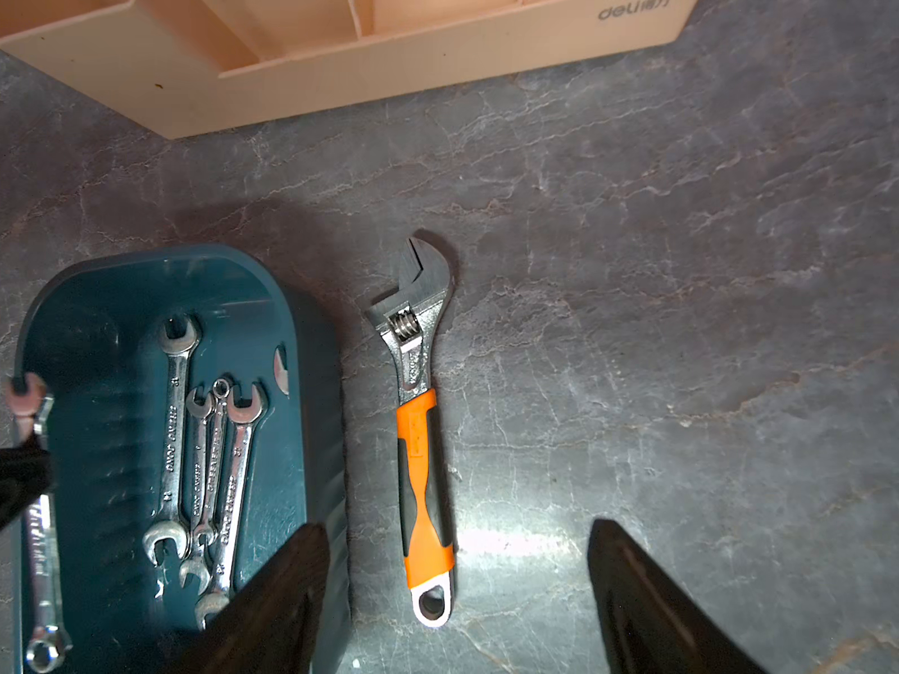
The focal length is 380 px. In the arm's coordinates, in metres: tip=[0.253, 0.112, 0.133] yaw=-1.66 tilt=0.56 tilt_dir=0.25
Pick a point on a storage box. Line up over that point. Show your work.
Storage box: pixel (199, 66)
Going straight down, the gripper lands at: (499, 442)
Gap right in the picture ≈ -0.152 m
Gap up in the picture ≈ 0.187 m
Picture right, in the arm's axes = (cos(yaw), sin(yaw)) = (cos(-1.66), sin(-1.66)) = (-0.089, -0.996)
Picture up, in the arm's axes = (-sin(yaw), cos(yaw)) = (0.996, -0.089)
Move = gap right · picture right + gap up · picture up = -0.152 · (-0.089, -0.996) + 0.187 · (0.996, -0.089) = (0.200, 0.135) m
New position = tip + move = (0.253, 0.112) + (0.200, 0.135) = (0.453, 0.247) m
Distance to move = √(0.200² + 0.135²) = 0.241 m
Lined up before moving (within 0.02 m)? 0.241 ≥ 0.02, so no
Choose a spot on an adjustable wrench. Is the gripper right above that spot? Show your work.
Adjustable wrench: pixel (405, 317)
Going straight down, the gripper lands at: (499, 442)
Gap right in the picture ≈ -0.052 m
Gap up in the picture ≈ 0.067 m
Picture right, in the arm's axes = (cos(yaw), sin(yaw)) = (cos(-1.66), sin(-1.66)) = (-0.089, -0.996)
Picture up, in the arm's axes = (-sin(yaw), cos(yaw)) = (0.996, -0.089)
Move = gap right · picture right + gap up · picture up = -0.052 · (-0.089, -0.996) + 0.067 · (0.996, -0.089) = (0.071, 0.046) m
New position = tip + move = (0.253, 0.112) + (0.071, 0.046) = (0.324, 0.158) m
Distance to move = √(0.071² + 0.046²) = 0.085 m
Lined up (within 0.02 m)? 0.085 ≥ 0.02, so no
